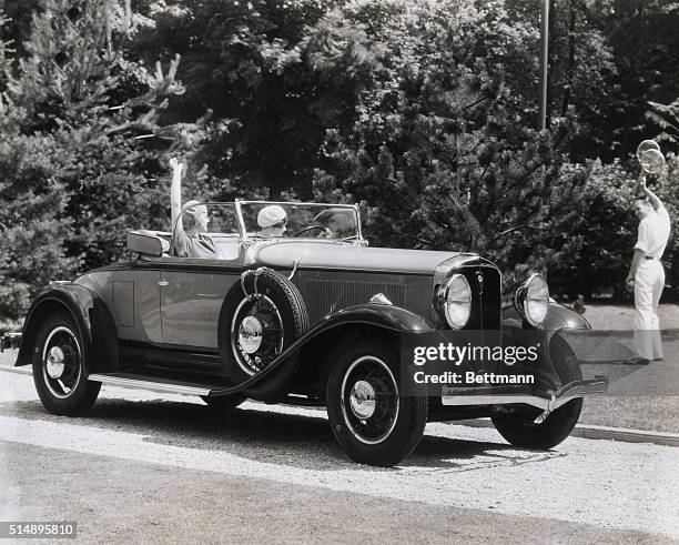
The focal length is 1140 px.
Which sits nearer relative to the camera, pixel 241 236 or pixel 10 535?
pixel 10 535

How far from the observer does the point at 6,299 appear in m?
18.0

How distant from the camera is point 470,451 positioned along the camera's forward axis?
27.3 ft

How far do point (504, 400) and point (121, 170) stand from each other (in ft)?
46.9

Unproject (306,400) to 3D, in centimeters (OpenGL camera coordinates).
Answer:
(-24, -93, -827)

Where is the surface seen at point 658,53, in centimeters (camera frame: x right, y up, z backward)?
(979, 671, -3500)

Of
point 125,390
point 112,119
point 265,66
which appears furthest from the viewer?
point 265,66

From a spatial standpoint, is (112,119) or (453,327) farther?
(112,119)

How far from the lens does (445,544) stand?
527 centimetres

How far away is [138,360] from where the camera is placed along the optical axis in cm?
961

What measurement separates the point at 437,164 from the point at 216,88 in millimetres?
17519

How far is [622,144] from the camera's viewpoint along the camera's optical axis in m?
35.3

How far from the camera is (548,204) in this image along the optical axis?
12.7 m

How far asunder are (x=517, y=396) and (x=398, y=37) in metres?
24.1

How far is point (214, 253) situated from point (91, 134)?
37.6 feet

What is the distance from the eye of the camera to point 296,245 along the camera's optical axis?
8.81 metres

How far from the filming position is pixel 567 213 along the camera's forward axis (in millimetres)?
12836

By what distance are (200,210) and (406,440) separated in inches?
128

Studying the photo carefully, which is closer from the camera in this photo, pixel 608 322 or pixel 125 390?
pixel 125 390

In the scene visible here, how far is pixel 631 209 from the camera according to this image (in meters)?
22.4

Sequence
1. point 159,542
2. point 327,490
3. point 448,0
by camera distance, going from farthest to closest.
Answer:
point 448,0 → point 327,490 → point 159,542

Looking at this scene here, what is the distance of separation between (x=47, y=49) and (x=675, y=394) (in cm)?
1323

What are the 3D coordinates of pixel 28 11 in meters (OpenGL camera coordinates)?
(-7.15, 5.99, -26.22)
